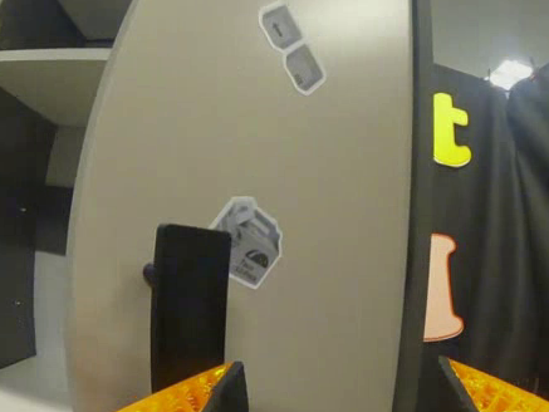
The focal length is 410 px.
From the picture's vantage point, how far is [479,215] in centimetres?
95.3

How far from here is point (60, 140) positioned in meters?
0.65

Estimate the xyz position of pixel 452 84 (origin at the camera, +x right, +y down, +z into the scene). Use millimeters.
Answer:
(534, -422, 1079)

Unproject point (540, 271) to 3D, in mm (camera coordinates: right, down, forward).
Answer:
(671, 201, 845)

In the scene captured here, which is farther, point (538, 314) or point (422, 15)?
point (538, 314)

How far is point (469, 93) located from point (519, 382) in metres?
0.97

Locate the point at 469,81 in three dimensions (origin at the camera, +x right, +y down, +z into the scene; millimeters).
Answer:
(608, -455, 1105)

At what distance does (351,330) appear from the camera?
0.27 meters

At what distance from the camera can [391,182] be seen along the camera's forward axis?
29.3cm

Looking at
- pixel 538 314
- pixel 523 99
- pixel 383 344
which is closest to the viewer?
pixel 383 344

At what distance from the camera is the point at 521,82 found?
1020 mm

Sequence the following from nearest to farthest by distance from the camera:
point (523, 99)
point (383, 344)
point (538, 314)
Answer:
point (383, 344)
point (538, 314)
point (523, 99)

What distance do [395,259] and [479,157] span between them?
0.89 metres

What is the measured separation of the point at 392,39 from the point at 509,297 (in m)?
0.86

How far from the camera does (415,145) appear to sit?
305 millimetres

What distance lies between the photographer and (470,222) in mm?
939

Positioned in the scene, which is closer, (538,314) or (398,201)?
(398,201)

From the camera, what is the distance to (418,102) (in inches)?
12.16

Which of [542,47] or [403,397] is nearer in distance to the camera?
[403,397]

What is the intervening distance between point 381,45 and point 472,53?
1.14m

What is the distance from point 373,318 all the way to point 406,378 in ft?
0.24

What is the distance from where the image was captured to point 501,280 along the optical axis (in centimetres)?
89.2

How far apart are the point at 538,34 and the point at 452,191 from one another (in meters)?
0.88
